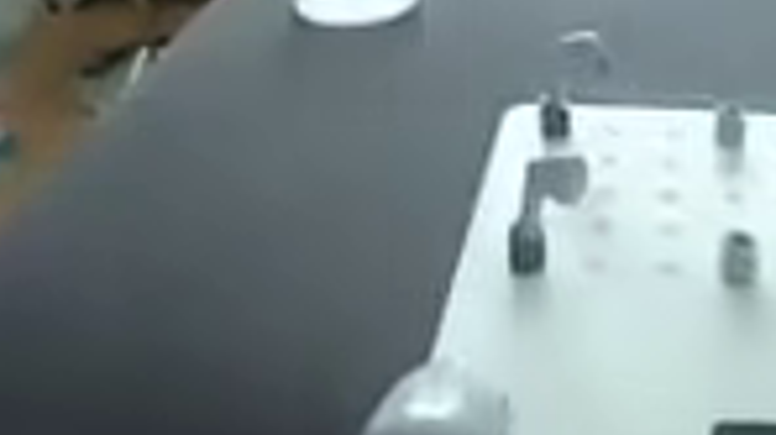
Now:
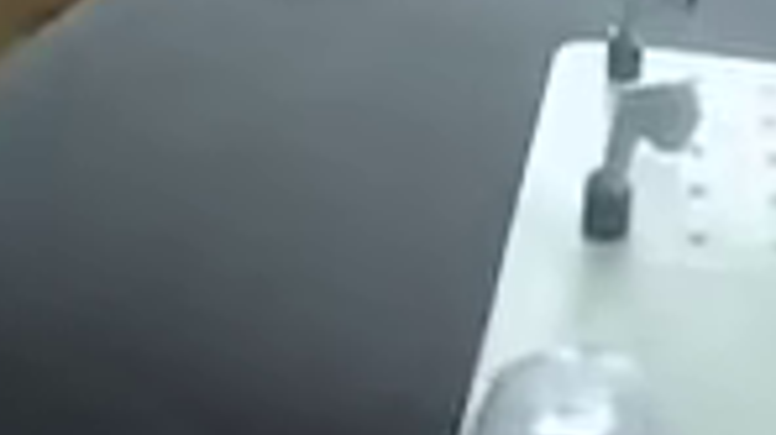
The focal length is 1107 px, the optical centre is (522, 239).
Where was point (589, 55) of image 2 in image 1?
[526, 116]
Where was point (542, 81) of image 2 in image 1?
[490, 139]
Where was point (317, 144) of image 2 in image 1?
[314, 206]
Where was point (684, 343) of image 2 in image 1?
[582, 349]
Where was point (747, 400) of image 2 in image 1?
[619, 389]
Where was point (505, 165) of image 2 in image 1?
[458, 209]
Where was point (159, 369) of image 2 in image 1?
[200, 389]
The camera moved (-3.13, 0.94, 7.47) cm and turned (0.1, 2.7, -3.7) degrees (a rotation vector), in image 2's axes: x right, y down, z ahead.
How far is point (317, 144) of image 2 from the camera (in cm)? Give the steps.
In image 1: (314, 206)
Lens distortion: small
With the camera's turn undone = (314, 206) rotated by (-0.1, -2.7, 3.7) degrees = (262, 192)
Shift in x = 262 − 317 = -55 px
Pixels from centre = 262 − 522 = -260 px
Depth = (focal length × move right − pixels from centre × move ahead) ÷ shift = (1107 × (-3.13) − (-260) × 7.47) ÷ (-55) = (-3464.91 − (-1942.2)) ÷ (-55) = -1522.71 ÷ (-55) = 27.7 cm
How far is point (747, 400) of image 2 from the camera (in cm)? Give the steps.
In image 1: (619, 389)
Lens distortion: small
With the camera's turn undone = (619, 389) rotated by (-0.1, -2.7, 3.7) degrees = (557, 395)
Shift in x = 557 − 747 = -190 px
Pixels from centre = 557 − 522 = 35 px
Depth = (focal length × move right − pixels from centre × move ahead) ÷ shift = (1107 × (-3.13) − 35 × 7.47) ÷ (-190) = (-3464.91 − 261.45) ÷ (-190) = -3726.36 ÷ (-190) = 19.6 cm
